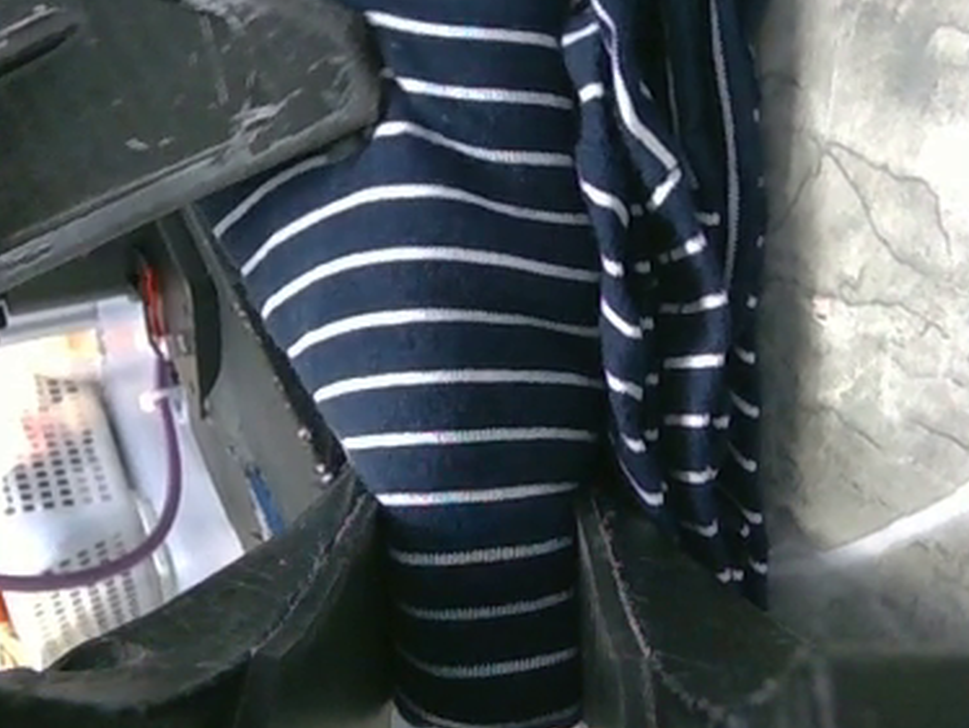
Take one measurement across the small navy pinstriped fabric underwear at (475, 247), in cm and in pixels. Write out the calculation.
Real span ≈ 6.3 cm
Edges: (220, 242), (759, 253)
Span in the image = √((759 - 220)² + (253 - 242)²) = 539 px
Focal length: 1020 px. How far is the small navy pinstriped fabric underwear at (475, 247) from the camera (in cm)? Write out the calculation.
Distance from the camera = focal length × real span / span in the image = 1020 × 6.3 / 539 = 11.9 cm
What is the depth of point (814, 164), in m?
0.103
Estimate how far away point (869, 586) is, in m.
0.109
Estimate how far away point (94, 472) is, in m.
0.790
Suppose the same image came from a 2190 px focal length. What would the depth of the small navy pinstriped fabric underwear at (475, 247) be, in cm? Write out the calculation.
Distance from the camera = focal length × real span / span in the image = 2190 × 6.3 / 539 = 25.6 cm
